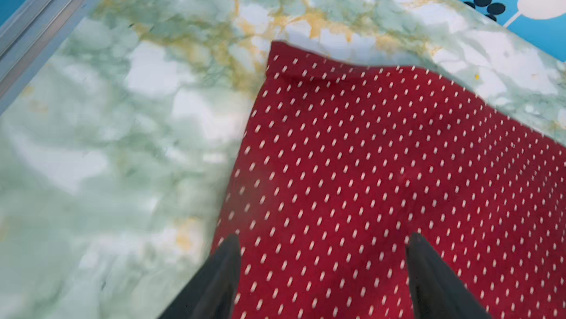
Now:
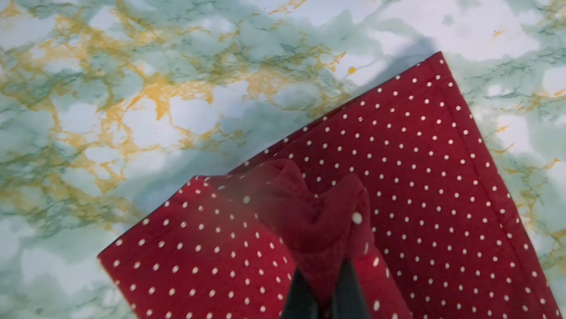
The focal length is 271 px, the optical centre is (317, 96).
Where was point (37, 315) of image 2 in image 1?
[174, 146]
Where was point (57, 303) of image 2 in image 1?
[194, 142]
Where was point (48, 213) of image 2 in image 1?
[209, 70]
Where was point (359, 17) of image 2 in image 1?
[453, 29]
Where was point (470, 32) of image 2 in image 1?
[518, 68]
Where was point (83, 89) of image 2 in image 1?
out of view
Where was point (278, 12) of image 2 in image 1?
[403, 5]
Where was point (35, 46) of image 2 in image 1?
out of view
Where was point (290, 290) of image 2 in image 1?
on the gripper
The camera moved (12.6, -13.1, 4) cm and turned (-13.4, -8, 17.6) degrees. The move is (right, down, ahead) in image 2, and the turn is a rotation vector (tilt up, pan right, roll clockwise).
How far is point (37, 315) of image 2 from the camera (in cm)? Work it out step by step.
Same point in image 1: (174, 146)
Lens distortion: small, but non-square pixels can throw off triangulation
Depth by eye ≈ 19.0 cm
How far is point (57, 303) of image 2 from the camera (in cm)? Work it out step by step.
Same point in image 1: (194, 142)
Lens distortion: small, but non-square pixels can throw off triangulation
Depth by eye ≈ 19.1 cm
